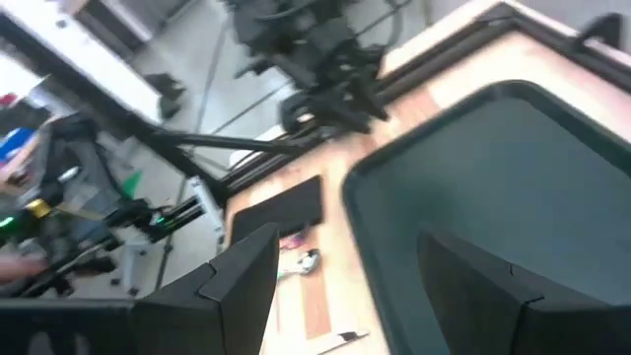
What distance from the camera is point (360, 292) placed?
466 mm

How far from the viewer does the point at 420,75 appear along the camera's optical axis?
0.658 m

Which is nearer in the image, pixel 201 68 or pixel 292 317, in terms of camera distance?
pixel 292 317

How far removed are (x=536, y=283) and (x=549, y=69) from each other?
1.903 feet

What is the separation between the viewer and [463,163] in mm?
490

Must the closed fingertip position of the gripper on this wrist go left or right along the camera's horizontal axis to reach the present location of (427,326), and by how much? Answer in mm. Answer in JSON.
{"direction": "right", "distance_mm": 124}

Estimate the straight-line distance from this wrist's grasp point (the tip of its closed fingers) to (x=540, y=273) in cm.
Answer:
35.2

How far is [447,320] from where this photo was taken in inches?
3.37

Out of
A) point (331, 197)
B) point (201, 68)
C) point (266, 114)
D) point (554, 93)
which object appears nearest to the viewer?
point (554, 93)

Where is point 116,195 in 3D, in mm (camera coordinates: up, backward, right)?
(-38, -795, -497)

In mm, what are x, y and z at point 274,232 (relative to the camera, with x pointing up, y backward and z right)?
(-16, -97, -13)

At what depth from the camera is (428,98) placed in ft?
2.041

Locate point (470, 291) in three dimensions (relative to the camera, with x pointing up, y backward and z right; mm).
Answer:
(-26, -74, 36)

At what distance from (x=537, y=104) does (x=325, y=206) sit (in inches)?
14.78

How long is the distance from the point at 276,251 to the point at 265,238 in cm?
1.1

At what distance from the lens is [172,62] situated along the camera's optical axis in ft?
16.743

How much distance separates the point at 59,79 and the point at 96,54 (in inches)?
168.90

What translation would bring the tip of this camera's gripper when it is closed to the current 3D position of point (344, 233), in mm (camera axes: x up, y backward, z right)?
(-71, -436, 37)

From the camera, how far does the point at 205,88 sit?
4.343 m

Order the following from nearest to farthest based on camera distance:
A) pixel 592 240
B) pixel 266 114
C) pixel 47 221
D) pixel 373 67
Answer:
pixel 592 240 → pixel 373 67 → pixel 47 221 → pixel 266 114

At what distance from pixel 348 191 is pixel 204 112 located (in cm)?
366.1

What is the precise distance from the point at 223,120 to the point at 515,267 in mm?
3545

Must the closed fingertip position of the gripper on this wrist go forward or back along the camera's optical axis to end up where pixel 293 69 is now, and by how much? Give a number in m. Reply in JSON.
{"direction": "forward", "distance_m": 0.313}

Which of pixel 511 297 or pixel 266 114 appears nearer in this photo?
pixel 511 297

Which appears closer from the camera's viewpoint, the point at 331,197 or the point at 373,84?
the point at 373,84

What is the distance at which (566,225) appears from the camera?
0.366 m

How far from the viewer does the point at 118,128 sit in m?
0.641
